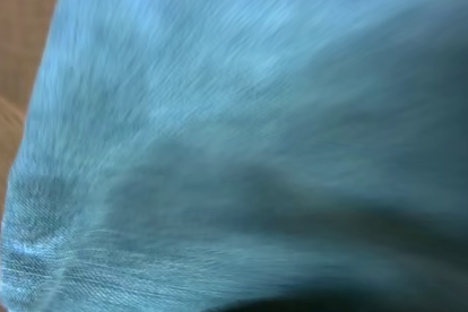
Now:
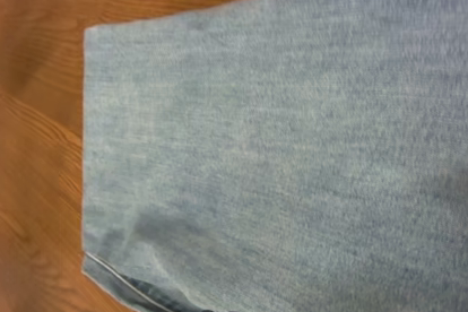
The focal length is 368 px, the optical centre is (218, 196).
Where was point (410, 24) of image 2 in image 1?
out of view
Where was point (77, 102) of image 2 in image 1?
[29, 71]
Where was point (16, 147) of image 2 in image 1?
out of view
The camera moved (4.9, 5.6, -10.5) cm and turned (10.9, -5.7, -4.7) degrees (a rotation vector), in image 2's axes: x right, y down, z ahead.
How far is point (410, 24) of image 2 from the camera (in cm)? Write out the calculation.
In image 1: out of view, so can't triangulate
Estimated depth ≈ 19.8 cm
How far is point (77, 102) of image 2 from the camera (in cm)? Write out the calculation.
In image 1: (29, 71)
Lens distortion: small
With the camera's turn undone = (29, 71) rotated by (-10.9, 5.7, 4.7) degrees = (88, 137)
Parallax in y = 137 - 102 = 35 px
Pixels from centre = 137 - 196 = -59 px
Depth = (focal length × move down - pixels from centre × move ahead) / parallax = (368 × 5.6 - (-59) × (-10.5)) / 35 = (2060.8 - 619.5) / 35 = 1441.3 / 35 = 41.2 cm
